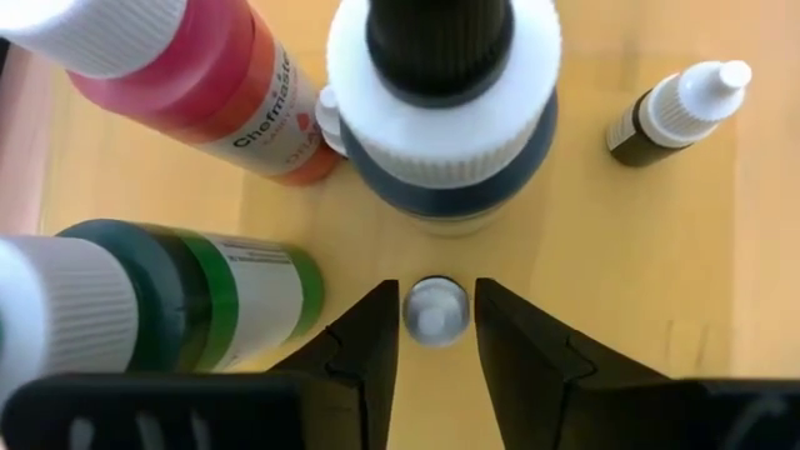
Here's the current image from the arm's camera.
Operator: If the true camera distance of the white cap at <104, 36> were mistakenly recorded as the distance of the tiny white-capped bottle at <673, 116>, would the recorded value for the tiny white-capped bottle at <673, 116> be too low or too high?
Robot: Too low.
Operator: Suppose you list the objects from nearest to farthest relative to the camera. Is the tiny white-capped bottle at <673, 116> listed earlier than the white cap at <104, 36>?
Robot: No.
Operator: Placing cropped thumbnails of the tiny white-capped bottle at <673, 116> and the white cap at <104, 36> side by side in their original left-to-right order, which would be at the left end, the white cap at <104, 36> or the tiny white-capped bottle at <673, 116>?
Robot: The white cap.
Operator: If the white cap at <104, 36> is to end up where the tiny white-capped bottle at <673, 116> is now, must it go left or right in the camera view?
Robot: Right.
